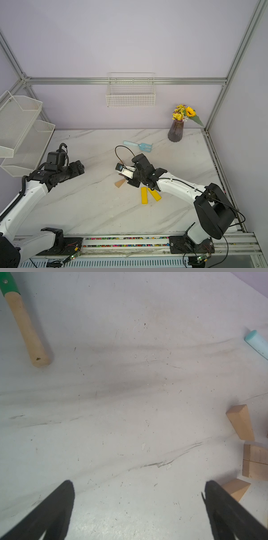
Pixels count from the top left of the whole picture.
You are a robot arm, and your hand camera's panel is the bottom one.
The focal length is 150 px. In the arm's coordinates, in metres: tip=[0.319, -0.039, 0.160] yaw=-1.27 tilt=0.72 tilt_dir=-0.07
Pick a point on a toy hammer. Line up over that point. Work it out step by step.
Toy hammer: at (25, 325)
Spot straight below the gripper: (112, 457)
Error right in the image: about -0.121 m
Error up in the image: about 0.163 m
Image right, in the arm's axes = (cos(yaw), sin(yaw)) = (cos(-1.27), sin(-1.27)) = (0.296, -0.955)
Image up, in the arm's axes = (-sin(yaw), cos(yaw)) = (0.955, 0.296)
Move = error right * image right + error up * image up = -0.121 * (0.296, -0.955) + 0.163 * (0.955, 0.296) = (0.120, 0.164) m
New position = tip + move = (0.319, -0.039) + (0.120, 0.164) = (0.439, 0.125) m
Length of the move = sqrt(0.120^2 + 0.164^2) = 0.203 m
Lined up to begin with (within 0.02 m)? 0.203 >= 0.02, so no
